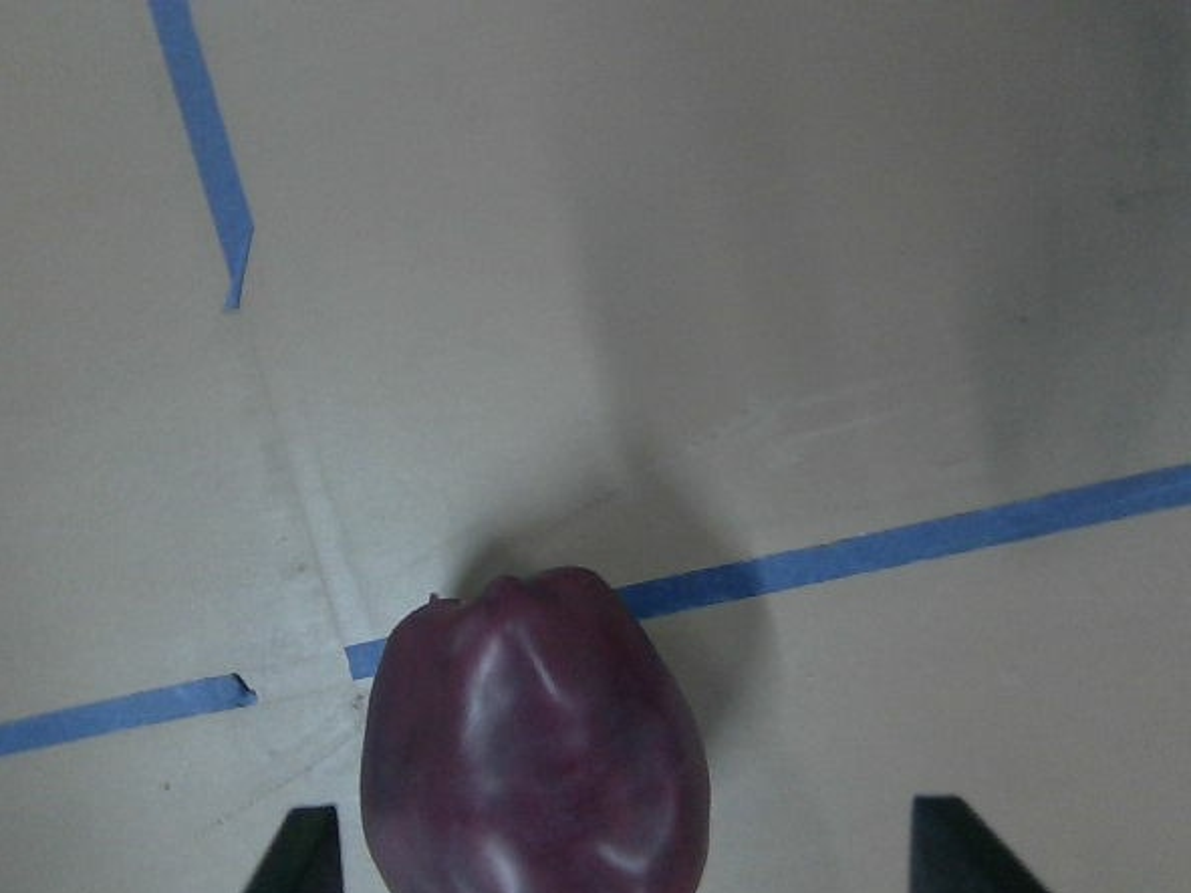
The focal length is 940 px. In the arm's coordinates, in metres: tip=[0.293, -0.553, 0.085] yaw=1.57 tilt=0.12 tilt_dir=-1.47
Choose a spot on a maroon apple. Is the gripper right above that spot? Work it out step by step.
Maroon apple: pixel (535, 764)
Going straight down, the gripper lands at: (629, 727)
Offset right in the picture ≈ -0.020 m
Offset up in the picture ≈ -0.007 m
Picture right, in the arm's axes = (cos(yaw), sin(yaw)) = (cos(1.57), sin(1.57)) = (0.001, 1.000)
Picture up, in the arm's axes = (-sin(yaw), cos(yaw)) = (-1.000, 0.001)
Move = offset right × picture right + offset up × picture up = -0.020 × (0.001, 1.000) + (-0.007) × (-1.000, 0.001) = (0.007, -0.020) m
Target = tip + move = (0.293, -0.553) + (0.007, -0.020) = (0.300, -0.573) m
Distance to move = √(0.007² + (-0.020)²) = 0.021 m
Lined up (within 0.02 m)? 0.021 ≥ 0.02, so no
